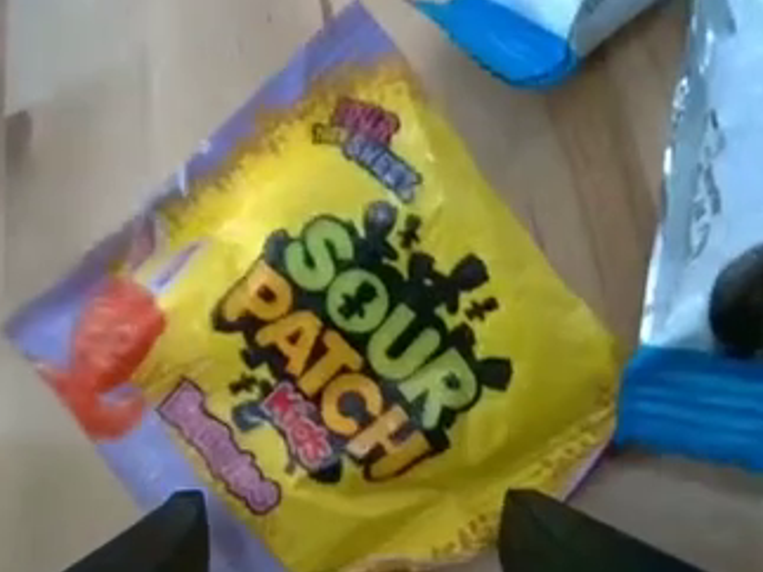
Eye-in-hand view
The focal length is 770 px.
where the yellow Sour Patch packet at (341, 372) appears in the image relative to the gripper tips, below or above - above
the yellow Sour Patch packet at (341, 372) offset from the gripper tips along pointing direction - 0.8 centimetres
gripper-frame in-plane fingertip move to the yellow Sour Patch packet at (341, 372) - left: 0.3 centimetres; up: 2.0 centimetres
